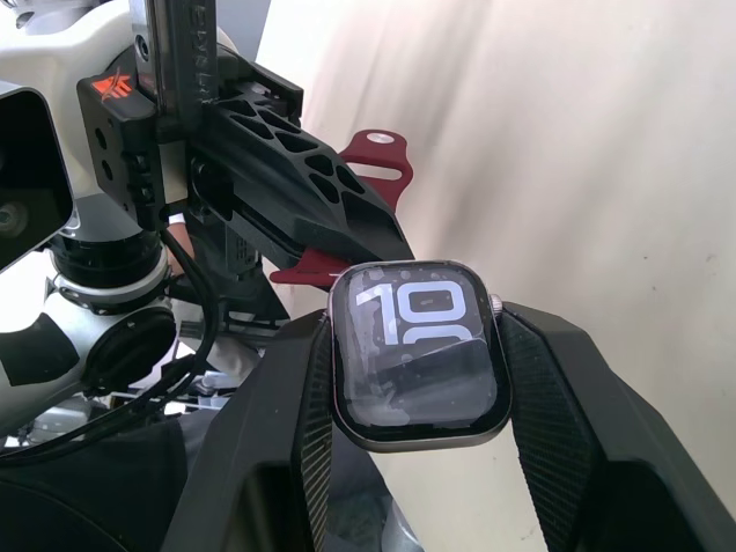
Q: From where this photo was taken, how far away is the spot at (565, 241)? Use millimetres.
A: 142
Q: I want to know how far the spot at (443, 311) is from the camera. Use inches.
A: 3.8
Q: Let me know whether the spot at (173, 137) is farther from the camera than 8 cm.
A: yes
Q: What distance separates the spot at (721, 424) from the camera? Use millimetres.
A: 98
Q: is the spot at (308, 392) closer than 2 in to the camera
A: no
